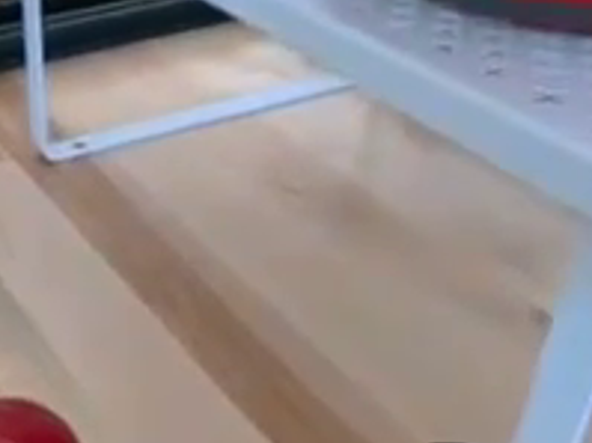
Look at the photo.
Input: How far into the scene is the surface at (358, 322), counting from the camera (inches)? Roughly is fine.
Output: 15 inches
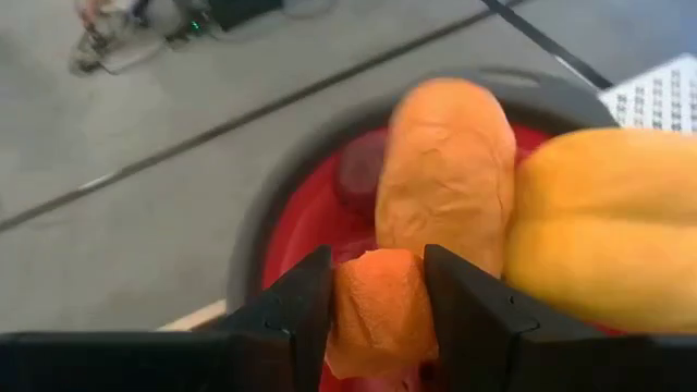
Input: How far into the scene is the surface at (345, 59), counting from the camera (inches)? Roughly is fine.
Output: 82 inches
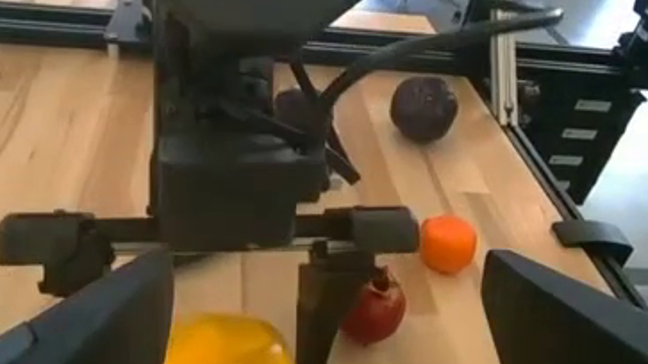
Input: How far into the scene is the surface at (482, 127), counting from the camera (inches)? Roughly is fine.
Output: 25 inches
